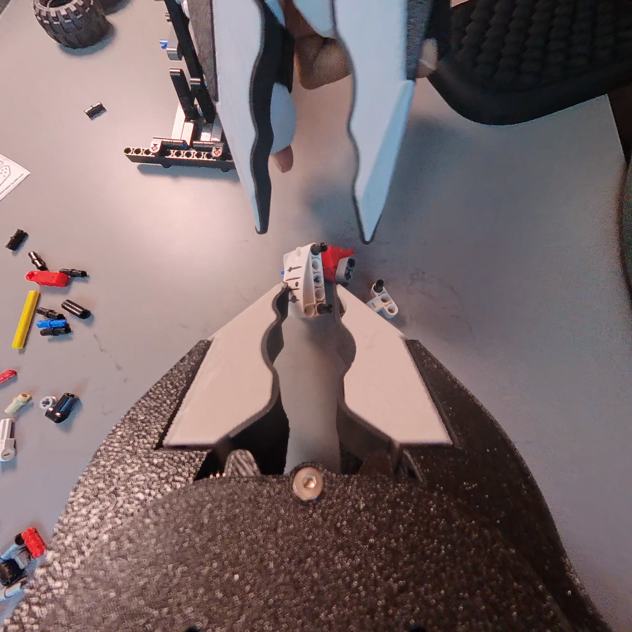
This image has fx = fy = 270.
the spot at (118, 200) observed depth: 8.0 in.
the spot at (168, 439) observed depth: 2.5 in.
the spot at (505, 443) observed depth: 2.5 in.
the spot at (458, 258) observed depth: 7.1 in.
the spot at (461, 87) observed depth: 8.2 in.
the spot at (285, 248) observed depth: 7.4 in.
